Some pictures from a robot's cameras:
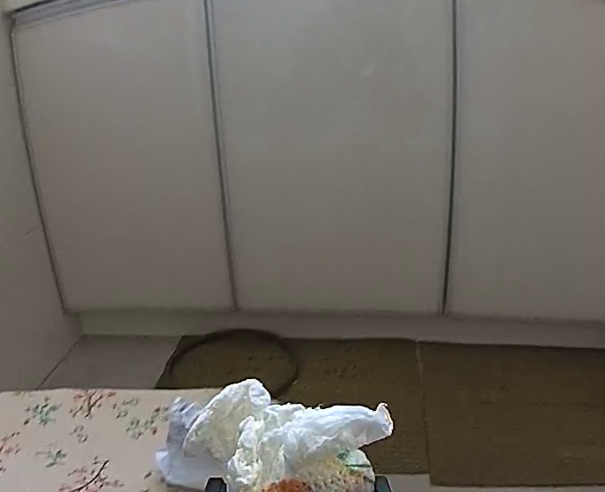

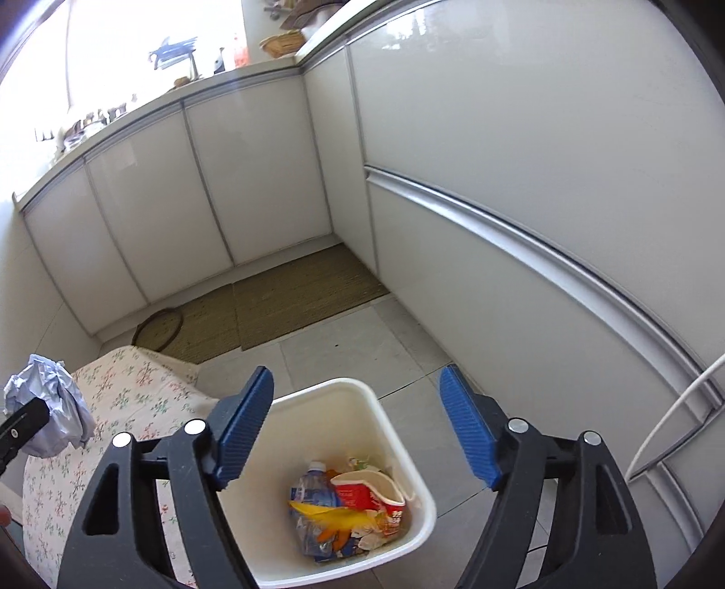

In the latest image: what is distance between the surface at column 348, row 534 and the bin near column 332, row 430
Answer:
Estimated: 7.3 inches.
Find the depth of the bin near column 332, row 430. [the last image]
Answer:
Looks like 14.6 inches.
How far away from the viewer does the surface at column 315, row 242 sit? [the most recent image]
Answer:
The depth is 42.4 inches.
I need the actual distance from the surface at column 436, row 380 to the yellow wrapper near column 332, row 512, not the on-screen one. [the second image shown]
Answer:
That's roughly 14.7 inches.
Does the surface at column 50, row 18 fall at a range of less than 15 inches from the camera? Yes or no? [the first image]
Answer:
no
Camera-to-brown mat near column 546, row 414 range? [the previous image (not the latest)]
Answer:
The depth is 32.8 inches.
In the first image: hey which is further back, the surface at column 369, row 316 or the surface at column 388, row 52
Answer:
The surface at column 369, row 316 is farther.
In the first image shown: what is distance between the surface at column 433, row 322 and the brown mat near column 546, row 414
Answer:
~11.4 inches
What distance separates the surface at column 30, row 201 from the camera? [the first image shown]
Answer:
Estimated at 39.2 inches.
